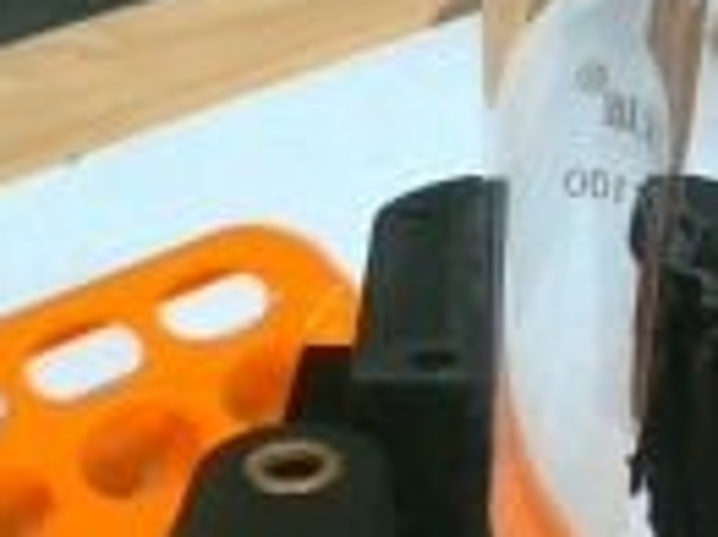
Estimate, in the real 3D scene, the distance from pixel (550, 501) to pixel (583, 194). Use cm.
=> 2.9 cm.
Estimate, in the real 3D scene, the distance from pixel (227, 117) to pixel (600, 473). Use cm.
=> 24.5 cm.
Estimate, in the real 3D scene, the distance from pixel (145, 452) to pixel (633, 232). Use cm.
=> 12.0 cm.
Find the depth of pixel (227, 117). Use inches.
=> 12.7 in.
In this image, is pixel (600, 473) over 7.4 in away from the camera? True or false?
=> False.
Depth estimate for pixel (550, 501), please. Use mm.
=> 90 mm.
